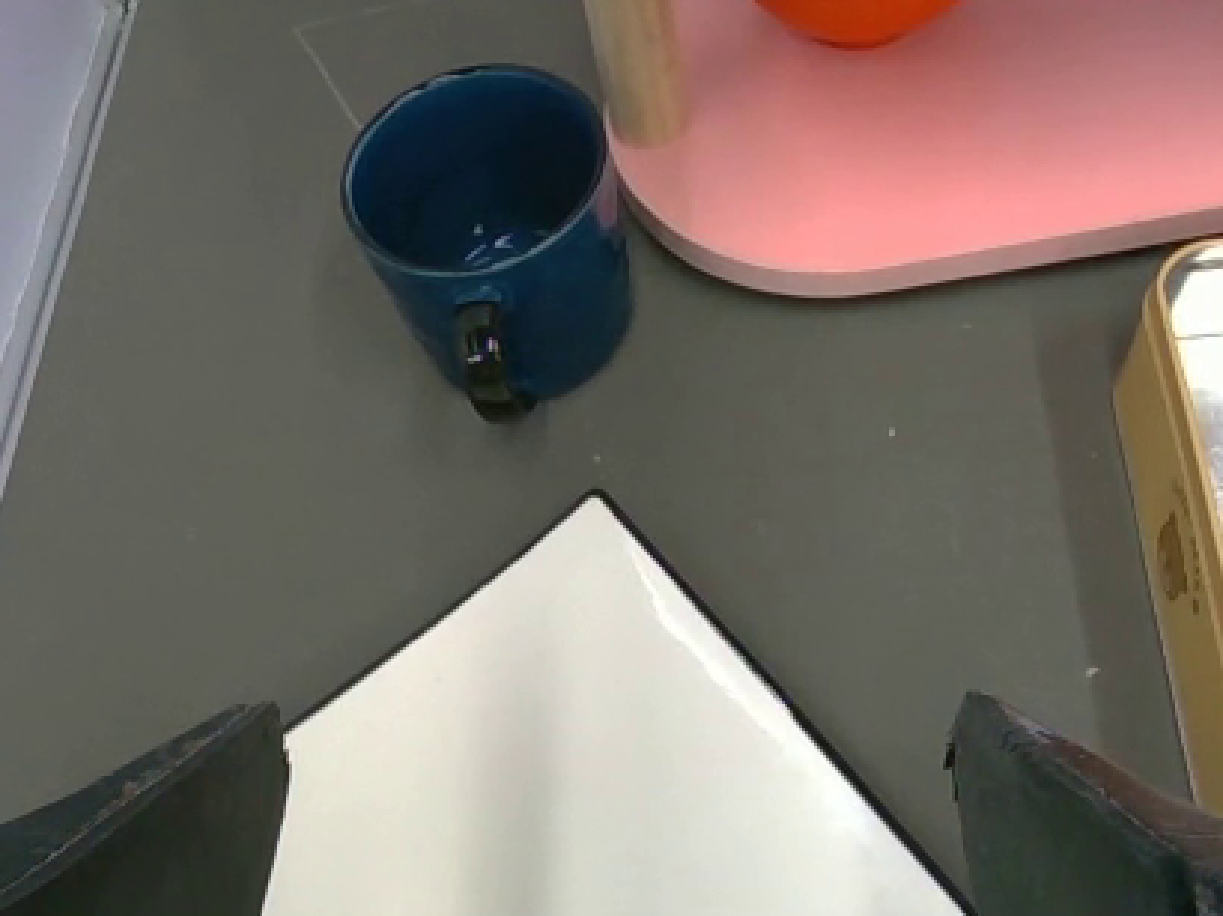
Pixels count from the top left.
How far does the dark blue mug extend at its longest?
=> 0.116 m
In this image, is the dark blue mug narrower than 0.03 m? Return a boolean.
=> False
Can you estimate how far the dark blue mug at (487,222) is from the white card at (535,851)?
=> 0.236 m
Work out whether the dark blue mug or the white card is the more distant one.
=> The dark blue mug
